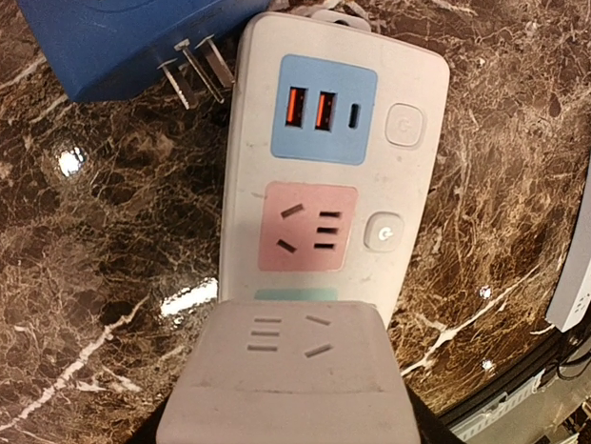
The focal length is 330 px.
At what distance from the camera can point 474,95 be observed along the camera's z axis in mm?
147

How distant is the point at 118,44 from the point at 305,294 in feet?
0.350

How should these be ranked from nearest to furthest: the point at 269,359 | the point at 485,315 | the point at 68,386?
the point at 269,359
the point at 68,386
the point at 485,315

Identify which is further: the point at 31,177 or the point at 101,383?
the point at 101,383

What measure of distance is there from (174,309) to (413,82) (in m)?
0.145

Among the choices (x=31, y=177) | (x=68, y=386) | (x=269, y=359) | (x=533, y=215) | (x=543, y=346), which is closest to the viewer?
(x=269, y=359)

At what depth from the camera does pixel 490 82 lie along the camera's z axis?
0.479ft

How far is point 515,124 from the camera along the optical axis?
160mm

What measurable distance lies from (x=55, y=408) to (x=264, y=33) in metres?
0.252

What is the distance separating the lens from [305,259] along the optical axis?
4.78 inches

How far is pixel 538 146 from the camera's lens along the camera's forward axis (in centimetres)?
17.0

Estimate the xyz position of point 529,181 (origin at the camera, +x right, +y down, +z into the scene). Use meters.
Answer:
(0.156, -0.027, 0.178)

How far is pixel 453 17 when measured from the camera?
0.422 feet

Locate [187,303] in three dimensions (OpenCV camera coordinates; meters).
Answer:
(-0.053, 0.040, 0.150)

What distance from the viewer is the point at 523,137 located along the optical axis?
0.165 meters

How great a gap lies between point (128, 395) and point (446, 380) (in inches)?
9.62

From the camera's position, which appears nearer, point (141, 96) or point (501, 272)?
point (141, 96)

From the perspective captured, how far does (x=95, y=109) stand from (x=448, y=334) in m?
0.251

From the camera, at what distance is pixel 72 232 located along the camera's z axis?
124 mm

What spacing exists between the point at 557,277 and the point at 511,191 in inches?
5.36

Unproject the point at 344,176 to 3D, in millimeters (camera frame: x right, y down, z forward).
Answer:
(17, -16, 113)

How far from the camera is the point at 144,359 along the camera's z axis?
15.7cm

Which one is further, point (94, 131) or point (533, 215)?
point (533, 215)
